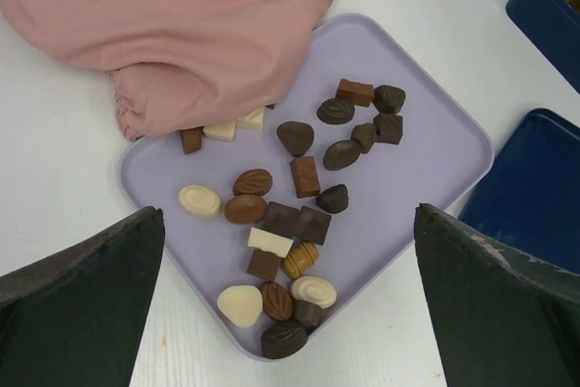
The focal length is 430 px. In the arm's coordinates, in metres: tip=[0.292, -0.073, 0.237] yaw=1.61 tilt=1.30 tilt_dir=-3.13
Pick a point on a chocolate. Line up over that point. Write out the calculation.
Chocolate: pixel (334, 112)
Where the gripper would land: (262, 288)
Gap right in the image ≈ 0.065 m
Gap up in the image ≈ 0.162 m
Image right, in the arm's axes = (cos(yaw), sin(yaw)) = (cos(1.61), sin(1.61)) = (-0.039, 0.999)
Image up, in the arm's axes = (-sin(yaw), cos(yaw)) = (-0.999, -0.039)
Move = gap right * image right + gap up * image up = 0.065 * (-0.039, 0.999) + 0.162 * (-0.999, -0.039) = (-0.164, 0.059) m
Target = tip + move = (0.292, -0.073) + (-0.164, 0.059) = (0.128, -0.014) m
Distance to move = sqrt((-0.164)^2 + 0.059^2) = 0.174 m
Already lined up (within 0.02 m)? 0.174 >= 0.02, so no
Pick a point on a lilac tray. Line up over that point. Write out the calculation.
Lilac tray: pixel (428, 169)
Where the gripper would land: (262, 288)
Gap right in the image ≈ 0.158 m
Gap up in the image ≈ 0.114 m
Image right, in the arm's axes = (cos(yaw), sin(yaw)) = (cos(1.61), sin(1.61)) = (-0.039, 0.999)
Image up, in the arm's axes = (-sin(yaw), cos(yaw)) = (-0.999, -0.039)
Move = gap right * image right + gap up * image up = 0.158 * (-0.039, 0.999) + 0.114 * (-0.999, -0.039) = (-0.120, 0.153) m
Target = tip + move = (0.292, -0.073) + (-0.120, 0.153) = (0.172, 0.080) m
Distance to move = sqrt((-0.120)^2 + 0.153^2) = 0.194 m
Already lined up (within 0.02 m)? 0.194 >= 0.02, so no
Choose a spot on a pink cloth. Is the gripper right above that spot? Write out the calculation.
Pink cloth: pixel (179, 3)
Where the gripper would land: (262, 288)
Gap right in the image ≈ -0.083 m
Gap up in the image ≈ 0.247 m
Image right, in the arm's axes = (cos(yaw), sin(yaw)) = (cos(1.61), sin(1.61)) = (-0.039, 0.999)
Image up, in the arm's axes = (-sin(yaw), cos(yaw)) = (-0.999, -0.039)
Move = gap right * image right + gap up * image up = -0.083 * (-0.039, 0.999) + 0.247 * (-0.999, -0.039) = (-0.244, -0.093) m
Target = tip + move = (0.292, -0.073) + (-0.244, -0.093) = (0.048, -0.166) m
Distance to move = sqrt((-0.244)^2 + (-0.093)^2) = 0.261 m
Lined up (within 0.02 m)? 0.261 >= 0.02, so no
